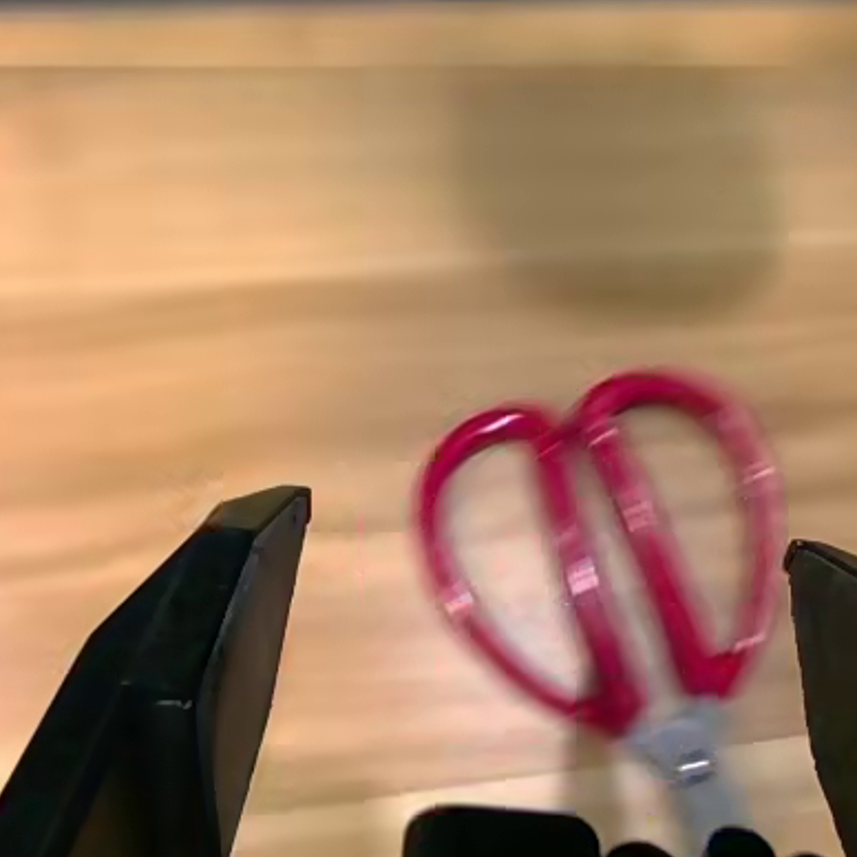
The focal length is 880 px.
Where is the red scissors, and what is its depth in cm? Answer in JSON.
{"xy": [674, 745], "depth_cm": 21.0}
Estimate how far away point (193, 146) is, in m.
0.26
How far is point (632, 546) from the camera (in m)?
0.22
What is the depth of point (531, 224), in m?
0.25
